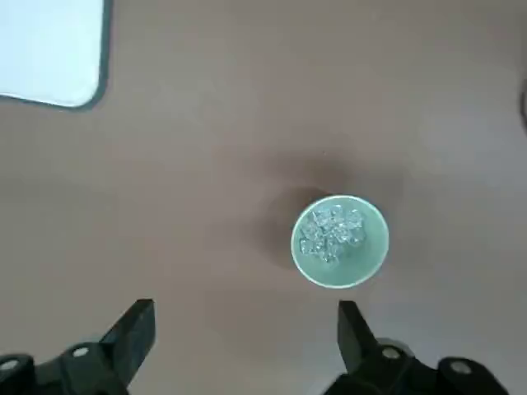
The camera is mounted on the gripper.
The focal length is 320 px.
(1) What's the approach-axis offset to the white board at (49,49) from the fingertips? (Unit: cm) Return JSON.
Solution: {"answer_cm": 24.9}
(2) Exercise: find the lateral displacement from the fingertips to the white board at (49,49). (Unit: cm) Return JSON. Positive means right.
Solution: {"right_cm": -25.5}
